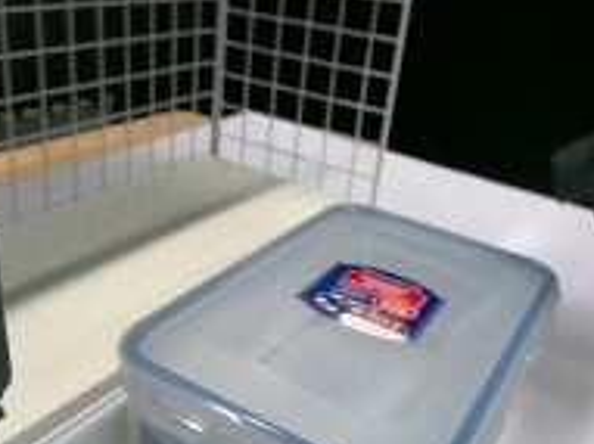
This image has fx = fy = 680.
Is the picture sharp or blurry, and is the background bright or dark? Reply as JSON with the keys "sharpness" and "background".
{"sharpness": "blurry", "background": "dark"}
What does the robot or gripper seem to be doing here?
Probably handling a lidded plastic container
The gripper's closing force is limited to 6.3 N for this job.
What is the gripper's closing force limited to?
The closing force is limited to 6.3 N.
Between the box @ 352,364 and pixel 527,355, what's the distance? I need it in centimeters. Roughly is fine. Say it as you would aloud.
Eight centimetres.
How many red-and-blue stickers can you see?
Just one
